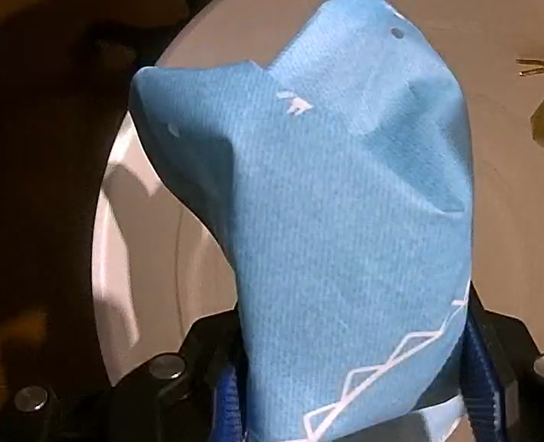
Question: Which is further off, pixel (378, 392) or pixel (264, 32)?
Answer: pixel (264, 32)

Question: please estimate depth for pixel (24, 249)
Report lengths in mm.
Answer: 786 millimetres

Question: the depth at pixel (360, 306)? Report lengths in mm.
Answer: 75 millimetres

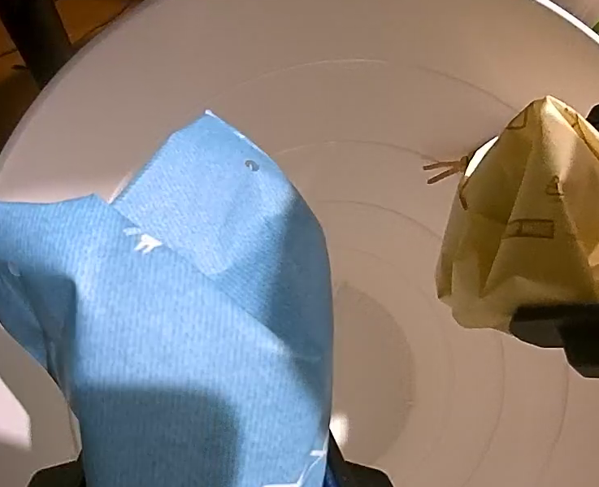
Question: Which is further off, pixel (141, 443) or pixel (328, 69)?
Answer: pixel (328, 69)

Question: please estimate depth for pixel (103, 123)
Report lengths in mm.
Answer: 147 millimetres

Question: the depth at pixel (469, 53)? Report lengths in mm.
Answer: 185 millimetres

